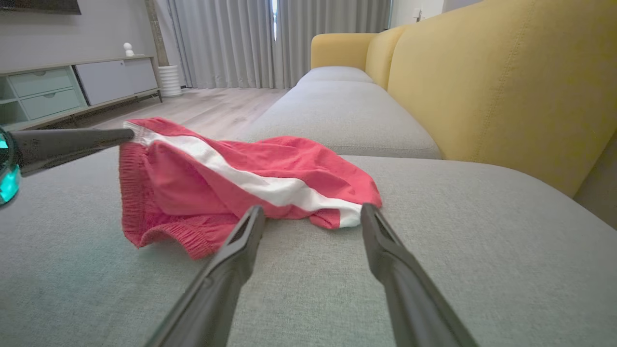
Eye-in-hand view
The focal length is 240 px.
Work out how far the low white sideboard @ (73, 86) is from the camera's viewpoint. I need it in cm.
175.9 centimeters
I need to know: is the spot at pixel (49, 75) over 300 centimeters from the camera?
no
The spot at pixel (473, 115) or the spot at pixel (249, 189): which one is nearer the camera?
the spot at pixel (249, 189)
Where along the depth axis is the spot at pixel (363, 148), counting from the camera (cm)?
59.1 centimeters
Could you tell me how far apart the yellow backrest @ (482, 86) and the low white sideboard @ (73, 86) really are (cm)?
261.4 centimeters
